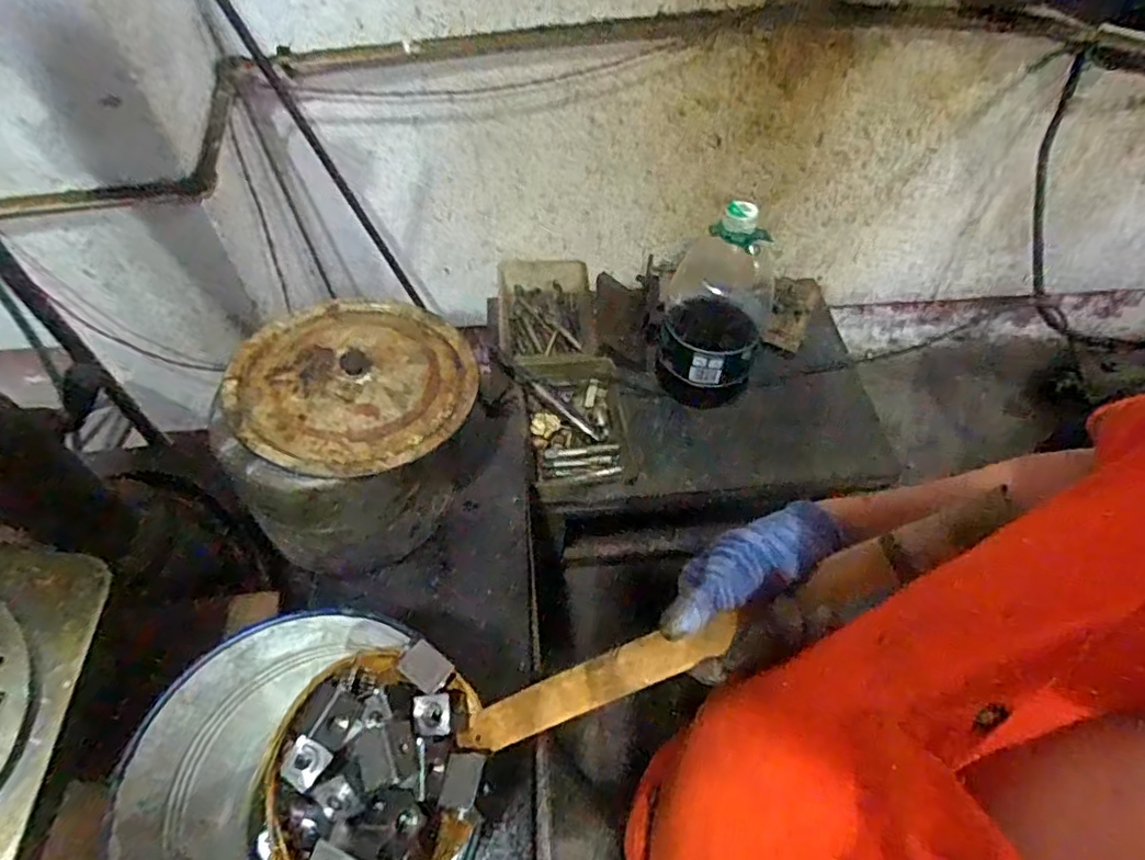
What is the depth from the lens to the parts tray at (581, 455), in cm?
110.4
